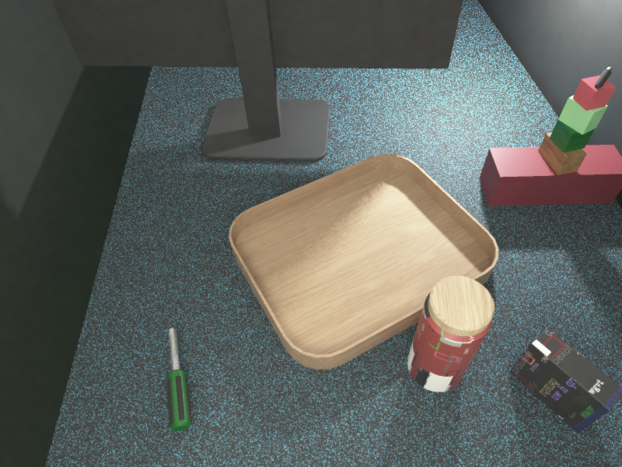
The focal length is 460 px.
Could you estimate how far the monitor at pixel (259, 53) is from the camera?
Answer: 683 mm.
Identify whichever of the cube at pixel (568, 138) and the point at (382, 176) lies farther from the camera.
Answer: The point at (382, 176).
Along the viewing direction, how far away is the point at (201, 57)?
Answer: 725 mm.
